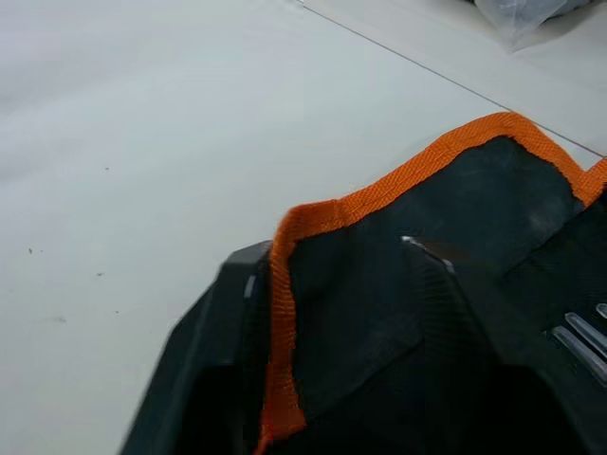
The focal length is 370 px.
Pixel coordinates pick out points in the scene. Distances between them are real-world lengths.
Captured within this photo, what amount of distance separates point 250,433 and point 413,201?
0.271ft

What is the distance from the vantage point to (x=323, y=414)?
0.08m

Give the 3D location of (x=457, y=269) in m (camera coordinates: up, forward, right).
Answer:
(-0.008, 0.068, 0.029)

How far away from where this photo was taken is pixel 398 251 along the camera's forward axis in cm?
11.0

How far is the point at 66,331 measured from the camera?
106mm

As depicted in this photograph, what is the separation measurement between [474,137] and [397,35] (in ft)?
0.50

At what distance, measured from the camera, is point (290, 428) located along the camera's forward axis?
0.08 meters

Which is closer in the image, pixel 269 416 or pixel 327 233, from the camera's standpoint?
pixel 269 416

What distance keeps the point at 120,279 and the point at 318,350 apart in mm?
69

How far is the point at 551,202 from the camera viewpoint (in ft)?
0.40

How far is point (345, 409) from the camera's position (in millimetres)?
85

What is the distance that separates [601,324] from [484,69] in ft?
0.58

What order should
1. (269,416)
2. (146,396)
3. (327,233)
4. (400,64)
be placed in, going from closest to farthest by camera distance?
(146,396)
(269,416)
(327,233)
(400,64)

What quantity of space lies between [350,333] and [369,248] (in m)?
0.03

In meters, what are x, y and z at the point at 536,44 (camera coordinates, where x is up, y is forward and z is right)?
(0.123, 0.250, 0.159)

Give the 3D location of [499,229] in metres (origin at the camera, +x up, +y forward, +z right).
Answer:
(-0.002, 0.116, 0.062)

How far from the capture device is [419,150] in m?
0.17

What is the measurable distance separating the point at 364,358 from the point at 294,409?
2.1cm

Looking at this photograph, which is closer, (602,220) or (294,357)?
(294,357)

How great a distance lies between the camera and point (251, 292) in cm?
6.5

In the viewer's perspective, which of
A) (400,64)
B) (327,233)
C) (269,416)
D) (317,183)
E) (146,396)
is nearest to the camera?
(146,396)

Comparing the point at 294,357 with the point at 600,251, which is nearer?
the point at 294,357

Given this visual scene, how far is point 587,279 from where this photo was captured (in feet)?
0.36
